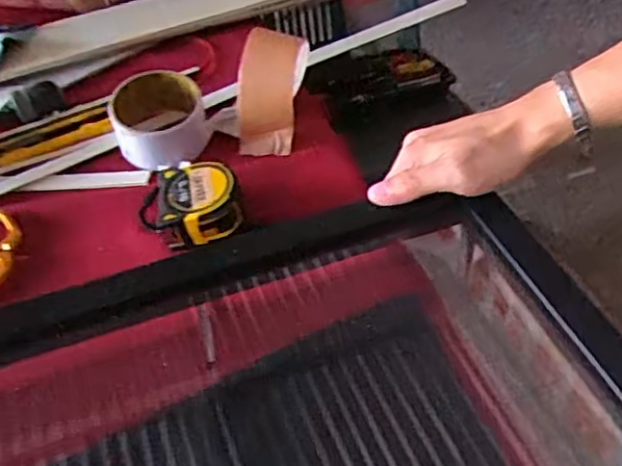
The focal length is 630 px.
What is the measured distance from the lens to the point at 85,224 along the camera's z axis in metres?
0.537

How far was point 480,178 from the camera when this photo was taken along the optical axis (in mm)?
420

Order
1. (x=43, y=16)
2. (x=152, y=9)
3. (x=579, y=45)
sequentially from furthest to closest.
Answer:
(x=579, y=45), (x=43, y=16), (x=152, y=9)

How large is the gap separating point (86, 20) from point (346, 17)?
442 mm

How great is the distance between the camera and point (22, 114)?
63.3 centimetres

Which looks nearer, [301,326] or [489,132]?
[489,132]

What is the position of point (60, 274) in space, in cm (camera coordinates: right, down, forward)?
(-20.1, 3.4, 50.7)

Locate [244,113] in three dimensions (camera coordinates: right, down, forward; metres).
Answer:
(-0.060, -0.108, 0.569)

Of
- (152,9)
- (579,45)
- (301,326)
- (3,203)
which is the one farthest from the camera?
(579,45)

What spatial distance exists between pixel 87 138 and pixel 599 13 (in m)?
2.151

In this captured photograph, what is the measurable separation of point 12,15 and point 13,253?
0.464m

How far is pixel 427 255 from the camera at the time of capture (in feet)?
1.554

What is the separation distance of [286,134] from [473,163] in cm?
19.8

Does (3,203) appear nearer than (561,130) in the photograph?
No

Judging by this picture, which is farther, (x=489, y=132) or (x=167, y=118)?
(x=167, y=118)

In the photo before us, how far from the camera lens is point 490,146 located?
1.380 ft

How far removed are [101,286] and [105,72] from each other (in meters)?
0.356

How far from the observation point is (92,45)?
691 millimetres

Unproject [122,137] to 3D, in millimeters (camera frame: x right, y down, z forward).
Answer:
(-161, -82, 543)

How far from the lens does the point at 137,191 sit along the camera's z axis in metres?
0.554

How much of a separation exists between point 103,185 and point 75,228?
5.5cm

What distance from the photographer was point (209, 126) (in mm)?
568

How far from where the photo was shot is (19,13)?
32.44 inches
